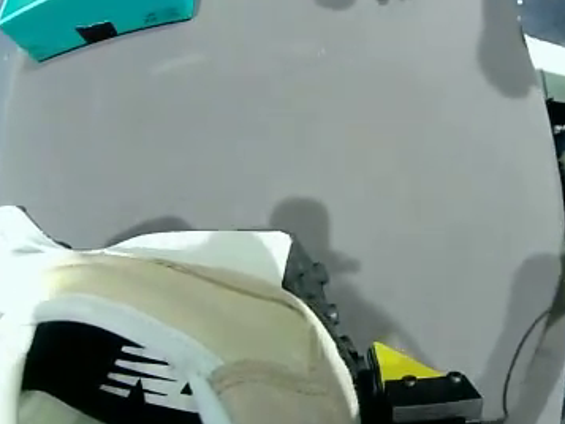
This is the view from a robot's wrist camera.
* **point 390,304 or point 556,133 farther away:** point 556,133
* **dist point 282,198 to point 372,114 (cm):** 17.2
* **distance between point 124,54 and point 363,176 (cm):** 41.0
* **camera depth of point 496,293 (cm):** 43.2
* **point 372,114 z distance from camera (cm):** 44.4
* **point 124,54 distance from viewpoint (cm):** 43.8
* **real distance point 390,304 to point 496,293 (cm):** 18.2
